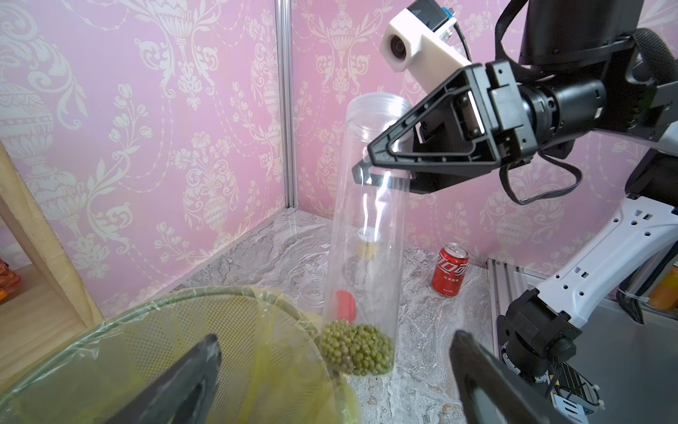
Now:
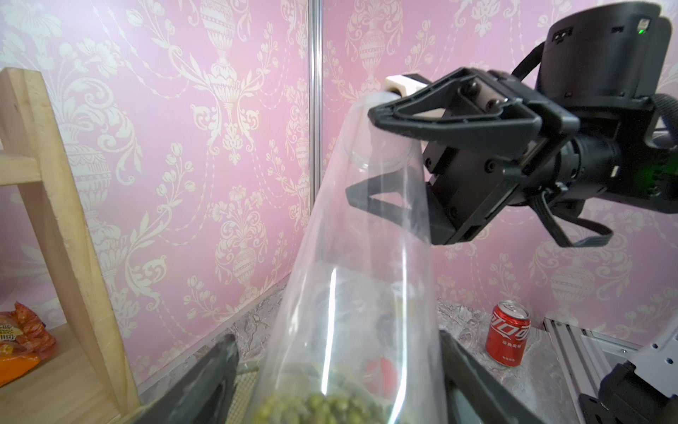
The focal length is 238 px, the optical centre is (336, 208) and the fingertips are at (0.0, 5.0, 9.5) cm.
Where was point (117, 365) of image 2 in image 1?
[78, 295]
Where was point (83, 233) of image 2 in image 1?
[13, 177]
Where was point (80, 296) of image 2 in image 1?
[26, 236]
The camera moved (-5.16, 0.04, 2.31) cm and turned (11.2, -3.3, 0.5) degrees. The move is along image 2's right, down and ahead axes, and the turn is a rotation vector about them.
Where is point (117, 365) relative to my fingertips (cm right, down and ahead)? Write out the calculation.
Same point in image 1: (78, 295)
Lens distortion: small
Corrected for the turn = (78, 295) rotated by (-11.2, 3.3, -0.5) degrees = (85, 347)
Parallax in x = 85 − 117 = -32 px
Pixels from centre = 85 − 336 = -251 px
Depth = (focal length × move right − pixels from centre × move ahead) ÷ parallax = (238 × (-5.16) − (-251) × 2.31) ÷ (-32) = (-1228.08 − (-579.81)) ÷ (-32) = -648.27 ÷ (-32) = 20.3 cm
Right of the camera ≈ -18.8 cm
Down from the camera ≈ 12.6 cm
Offset = (right, down, depth) − fingertips = (-18.8, 12.6, 20.3) − (0.0, 5.0, 9.5) = (-18.8, 7.6, 10.8) cm
If I closed now, would that point be between the fingertips? no
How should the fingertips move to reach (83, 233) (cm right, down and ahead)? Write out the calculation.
Same point in image 1: (13, 177)
Lens distortion: small
Corrected for the turn = (13, 177) rotated by (-11.2, 3.3, -0.5) degrees = (50, 227)
Parallax in x = 50 − 83 = -33 px
Pixels from centre = 50 − 336 = -286 px
Depth = (focal length × move right − pixels from centre × move ahead) ÷ parallax = (238 × (-5.16) − (-286) × 2.31) ÷ (-33) = (-1228.08 − (-660.66)) ÷ (-33) = -567.42 ÷ (-33) = 17.2 cm
Right of the camera ≈ -18.4 cm
Down from the camera ≈ 1.7 cm
Offset = (right, down, depth) − fingertips = (-18.4, 1.7, 17.2) − (0.0, 5.0, 9.5) = (-18.4, -3.3, 7.7) cm
If I closed now, would that point be between the fingertips? no
